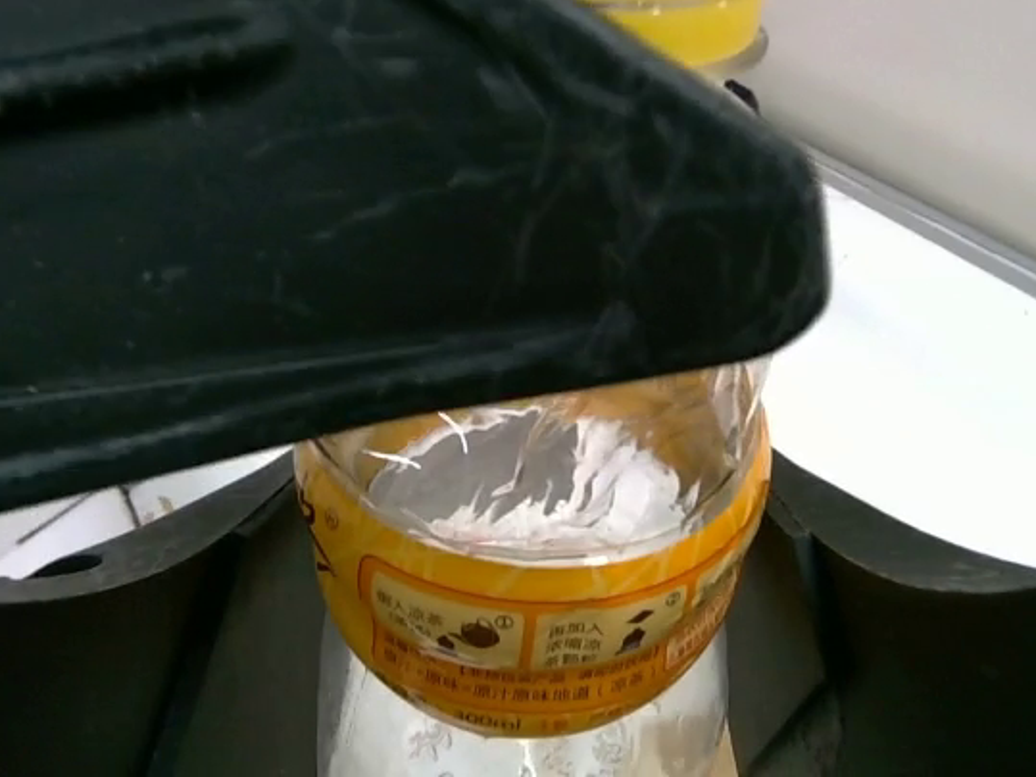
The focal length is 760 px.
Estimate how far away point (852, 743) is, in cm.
6.9
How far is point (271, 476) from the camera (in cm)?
10.5
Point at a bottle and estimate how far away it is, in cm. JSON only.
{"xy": [529, 560], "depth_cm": 7.8}
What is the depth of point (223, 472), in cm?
69.4
